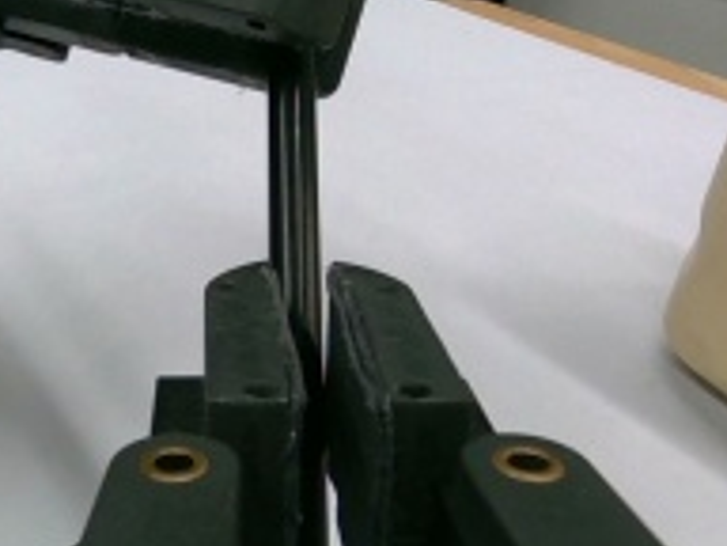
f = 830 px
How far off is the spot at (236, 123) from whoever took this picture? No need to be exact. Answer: It's roughly 36 cm from the lens.
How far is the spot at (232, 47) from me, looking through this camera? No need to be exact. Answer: It's about 14 cm away.
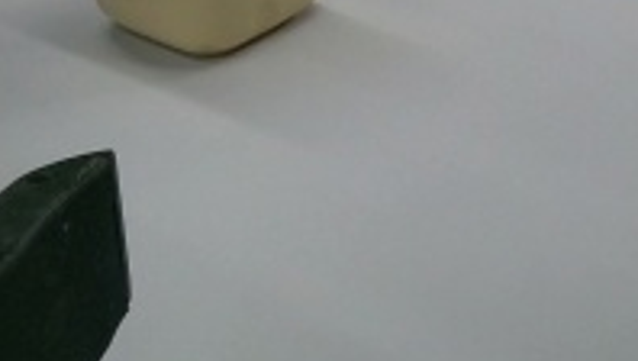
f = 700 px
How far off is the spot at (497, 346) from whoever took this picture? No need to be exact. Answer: It's roughly 17 cm from the lens.
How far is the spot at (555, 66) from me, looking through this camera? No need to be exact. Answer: It's about 28 cm away.
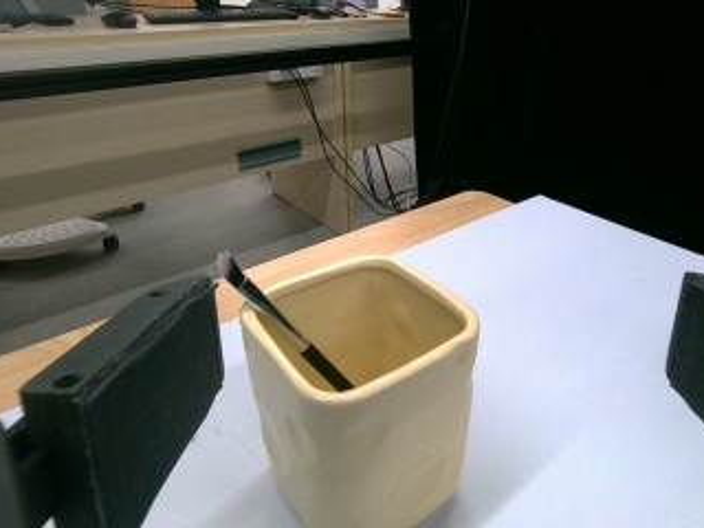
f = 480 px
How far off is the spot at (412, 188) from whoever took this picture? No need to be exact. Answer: It's roughly 195 cm from the lens.
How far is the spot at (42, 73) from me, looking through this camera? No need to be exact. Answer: It's about 85 cm away.
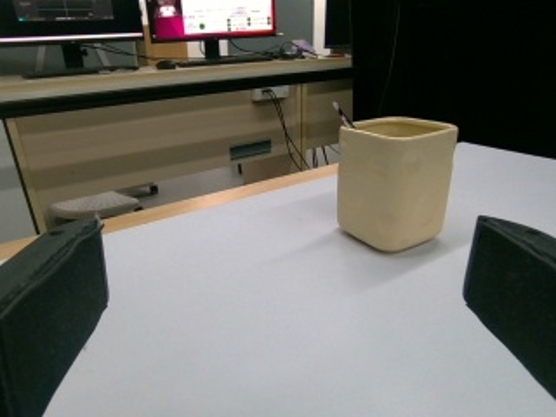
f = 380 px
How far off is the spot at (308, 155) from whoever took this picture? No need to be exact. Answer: It's roughly 186 cm from the lens.
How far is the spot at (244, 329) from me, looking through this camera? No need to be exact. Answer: It's about 27 cm away.
